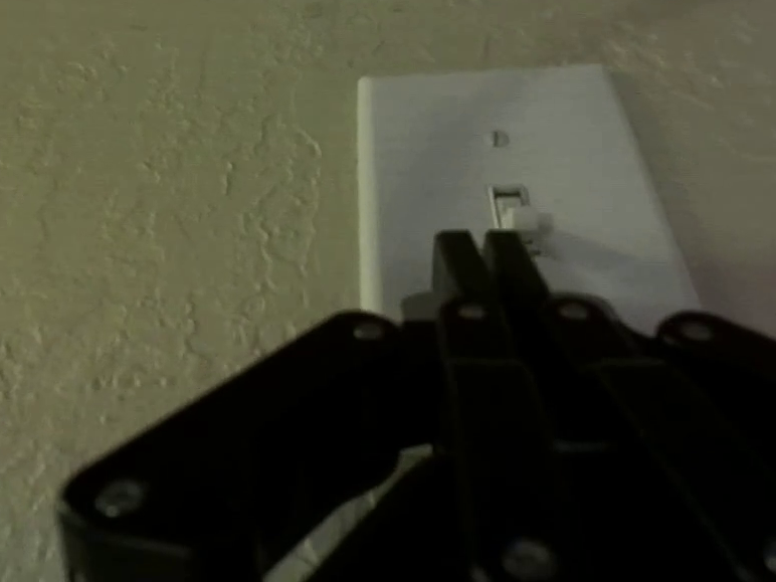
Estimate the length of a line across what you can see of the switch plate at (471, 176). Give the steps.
Physical span ≈ 8.2 cm
Opposite edges: (358, 199), (657, 196)
Span in the image = √((657 − 358)² + (199 − 196)²) = 299 px
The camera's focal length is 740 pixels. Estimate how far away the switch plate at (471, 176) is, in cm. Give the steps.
Depth = focal length × physical span ÷ span in the image = 740 × 8.2 ÷ 299 = 20.3 cm
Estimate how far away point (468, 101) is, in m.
0.232
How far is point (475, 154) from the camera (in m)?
0.215
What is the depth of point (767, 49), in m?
0.240
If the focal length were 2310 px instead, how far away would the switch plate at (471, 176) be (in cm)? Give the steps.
Depth = focal length × physical span ÷ span in the image = 2310 × 8.2 ÷ 299 = 63.4 cm
